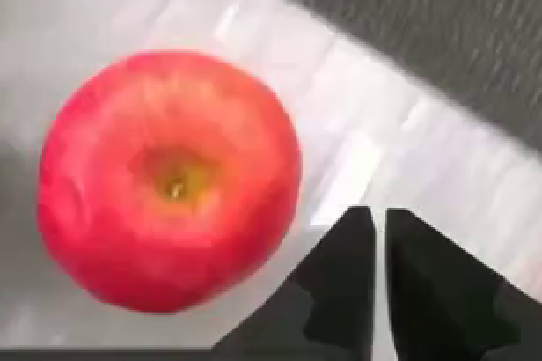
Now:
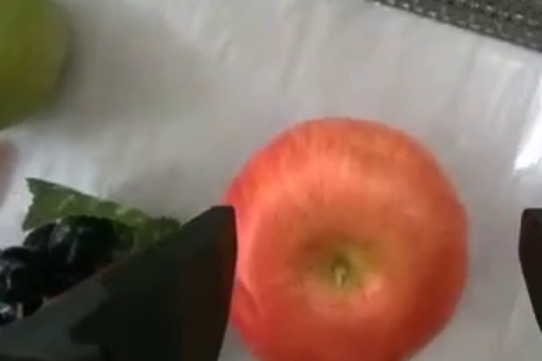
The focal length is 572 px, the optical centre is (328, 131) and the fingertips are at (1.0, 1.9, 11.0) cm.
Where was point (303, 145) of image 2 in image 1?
[168, 65]
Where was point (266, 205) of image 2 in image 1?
[119, 107]
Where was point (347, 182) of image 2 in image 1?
[205, 104]
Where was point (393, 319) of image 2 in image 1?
[221, 239]
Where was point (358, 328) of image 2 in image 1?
[184, 242]
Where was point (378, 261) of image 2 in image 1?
[218, 182]
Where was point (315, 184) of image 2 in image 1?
[174, 98]
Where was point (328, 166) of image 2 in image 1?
[189, 86]
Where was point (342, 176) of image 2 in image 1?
[201, 98]
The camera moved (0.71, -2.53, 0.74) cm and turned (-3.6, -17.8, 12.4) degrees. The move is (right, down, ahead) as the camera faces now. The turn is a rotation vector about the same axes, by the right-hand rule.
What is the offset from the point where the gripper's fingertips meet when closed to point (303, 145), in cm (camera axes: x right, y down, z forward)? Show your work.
Match in image 1: (168, 65)
Lens distortion: small
Without the rotation = (168, 65) rotated by (3.6, 17.8, -12.4) degrees = (334, 48)
Disparity in y = 48 - 145 = -97 px
Pixels from centre = 48 - 131 = -83 px
Depth = (focal length × move down - pixels from centre × move ahead) / disparity = (572 × (-2.53) - (-83) × 0.74) / (-97) = (-1447.16 - (-61.42)) / (-97) = -1385.74 / (-97) = 14.3 cm
Right of the camera = (x - centre x) × depth / focal length = (303 - 328) × 14.3 / 572 = -0.6 cm
Down from the camera = (y - centre y) × depth / focal length = (145 - 131) × 14.3 / 572 = 0.4 cm
Offset = (right, down, depth) - fingertips = (-0.6, 0.4, 14.3) - (1.0, 1.9, 11.0) = (-1.6, -1.5, 3.3) cm
If I closed now, would that point be between the fingertips? no
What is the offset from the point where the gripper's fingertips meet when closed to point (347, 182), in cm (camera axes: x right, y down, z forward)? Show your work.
Match in image 1: (205, 104)
Lens distortion: small
Without the rotation = (205, 104) rotated by (3.6, 17.8, -12.4) degrees = (377, 76)
Disparity in y = 76 - 182 = -106 px
Pixels from centre = 76 - 131 = -55 px
Depth = (focal length × move down - pixels from centre × move ahead) / disparity = (572 × (-2.53) - (-55) × 0.74) / (-106) = (-1447.16 - (-40.7)) / (-106) = -1406.46 / (-106) = 13.3 cm
Right of the camera = (x - centre x) × depth / focal length = (347 - 328) × 13.3 / 572 = 0.4 cm
Down from the camera = (y - centre y) × depth / focal length = (182 - 131) × 13.3 / 572 = 1.2 cm
Offset = (right, down, depth) - fingertips = (0.4, 1.2, 13.3) - (1.0, 1.9, 11.0) = (-0.6, -0.7, 2.3) cm
If I closed now, would that point be between the fingertips? no
